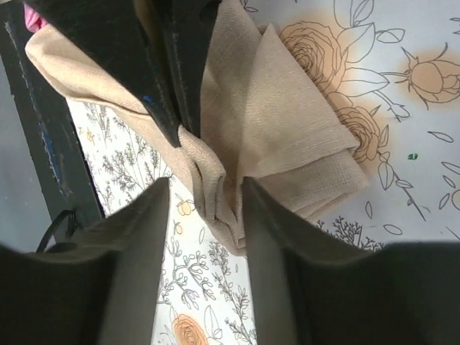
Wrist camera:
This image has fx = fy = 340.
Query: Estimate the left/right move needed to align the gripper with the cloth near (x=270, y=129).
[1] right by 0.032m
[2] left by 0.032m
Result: 1
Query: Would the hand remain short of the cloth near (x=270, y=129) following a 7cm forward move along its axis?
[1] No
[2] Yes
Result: 1
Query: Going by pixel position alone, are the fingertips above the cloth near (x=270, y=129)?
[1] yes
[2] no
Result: 2
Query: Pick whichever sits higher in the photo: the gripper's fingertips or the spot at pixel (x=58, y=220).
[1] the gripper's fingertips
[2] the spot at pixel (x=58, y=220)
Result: 1
